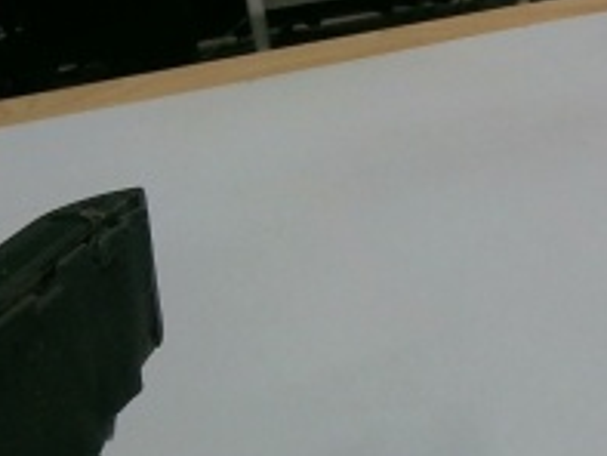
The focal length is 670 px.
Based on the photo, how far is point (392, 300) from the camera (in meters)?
0.252

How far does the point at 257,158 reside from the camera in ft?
1.155

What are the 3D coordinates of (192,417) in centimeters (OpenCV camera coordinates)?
(-3.4, 5.9, 22.3)

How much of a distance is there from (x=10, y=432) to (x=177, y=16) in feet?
5.695

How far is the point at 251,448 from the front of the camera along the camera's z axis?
21.0 centimetres

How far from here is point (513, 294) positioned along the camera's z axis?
243mm

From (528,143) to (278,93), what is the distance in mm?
160

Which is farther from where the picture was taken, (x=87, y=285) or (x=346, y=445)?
(x=346, y=445)

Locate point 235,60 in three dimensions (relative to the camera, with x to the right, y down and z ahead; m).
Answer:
(-0.049, -0.128, 0.517)

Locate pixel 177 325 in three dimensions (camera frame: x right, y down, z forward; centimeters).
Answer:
(-4.5, 3.5, 26.0)

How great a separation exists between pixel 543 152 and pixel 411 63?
139 millimetres

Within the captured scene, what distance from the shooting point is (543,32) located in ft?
1.465

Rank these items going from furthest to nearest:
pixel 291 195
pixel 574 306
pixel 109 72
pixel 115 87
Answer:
pixel 109 72
pixel 115 87
pixel 291 195
pixel 574 306

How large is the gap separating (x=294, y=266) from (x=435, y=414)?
0.304ft

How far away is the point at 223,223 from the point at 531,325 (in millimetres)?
144

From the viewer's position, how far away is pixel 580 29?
44.2cm

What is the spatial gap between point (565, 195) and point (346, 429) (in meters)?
0.151

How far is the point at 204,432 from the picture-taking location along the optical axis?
0.218 meters

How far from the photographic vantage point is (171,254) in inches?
11.63

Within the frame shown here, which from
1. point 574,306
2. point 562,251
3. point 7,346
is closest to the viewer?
point 7,346

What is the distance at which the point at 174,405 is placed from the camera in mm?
229

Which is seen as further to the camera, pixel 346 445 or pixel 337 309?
pixel 337 309

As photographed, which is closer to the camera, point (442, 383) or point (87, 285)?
point (87, 285)
